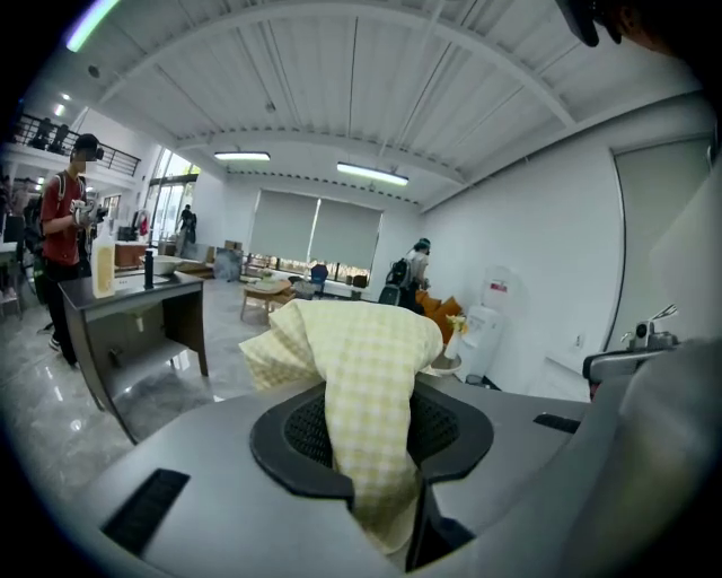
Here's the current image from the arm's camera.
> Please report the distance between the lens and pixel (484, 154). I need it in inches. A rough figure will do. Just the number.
66
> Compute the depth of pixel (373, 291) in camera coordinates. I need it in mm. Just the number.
4215
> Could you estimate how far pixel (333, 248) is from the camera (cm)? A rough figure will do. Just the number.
393
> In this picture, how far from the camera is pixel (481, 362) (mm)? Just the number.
1534
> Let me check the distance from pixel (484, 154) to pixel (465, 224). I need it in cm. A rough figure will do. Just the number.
112
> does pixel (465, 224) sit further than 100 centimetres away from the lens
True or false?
true
